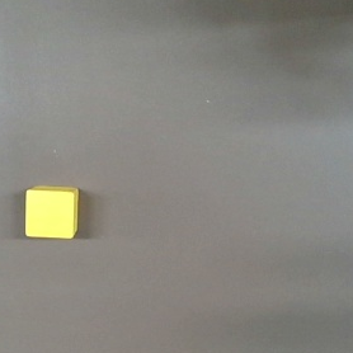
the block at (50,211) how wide About 6 centimetres
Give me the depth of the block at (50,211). About 51 centimetres
